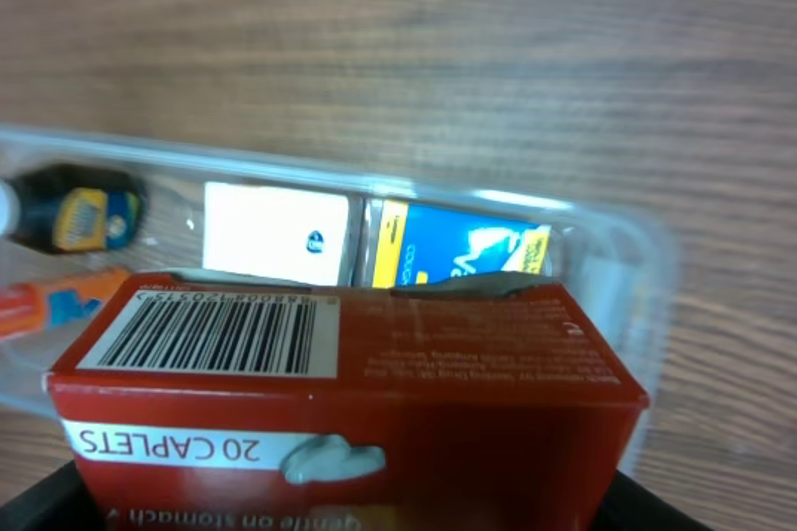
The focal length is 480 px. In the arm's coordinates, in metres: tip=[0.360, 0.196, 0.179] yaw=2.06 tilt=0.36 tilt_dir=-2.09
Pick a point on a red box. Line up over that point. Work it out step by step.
Red box: at (275, 406)
Spot straight below the gripper: (399, 281)
Gap right in the image ≈ 0.002 m
Gap up in the image ≈ 0.024 m (measured parallel to the ground, though from here the point appears below the landing spot)
Image right, in the arm's axes = (cos(yaw), sin(yaw)) = (cos(2.06), sin(2.06)) = (-0.470, 0.883)
Image up, in the arm's axes = (-sin(yaw), cos(yaw)) = (-0.883, -0.470)
Move = gap right × image right + gap up × image up = 0.002 × (-0.470, 0.883) + 0.024 × (-0.883, -0.470) = (-0.022, -0.010) m
Goal = tip + move = (0.360, 0.196) + (-0.022, -0.010) = (0.338, 0.186) m
Length of the move = √((-0.022)² + (-0.010)²) = 0.024 m
Already lined up (within 0.02 m)? 0.024 ≥ 0.02, so no
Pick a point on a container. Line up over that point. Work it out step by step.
Container: at (607, 284)
Spot straight below the gripper: (399, 281)
Gap right in the image ≈ 0.090 m
Gap up in the image ≈ 0.012 m
Image right, in the arm's axes = (cos(yaw), sin(yaw)) = (cos(2.06), sin(2.06)) = (-0.470, 0.883)
Image up, in the arm's axes = (-sin(yaw), cos(yaw)) = (-0.883, -0.470)
Move = gap right × image right + gap up × image up = 0.090 × (-0.470, 0.883) + 0.012 × (-0.883, -0.470) = (-0.053, 0.074) m
Goal = tip + move = (0.360, 0.196) + (-0.053, 0.074) = (0.307, 0.270) m
Length of the move = √((-0.053)² + 0.074²) = 0.091 m
Already lined up (within 0.02 m)? 0.091 ≥ 0.02, so no
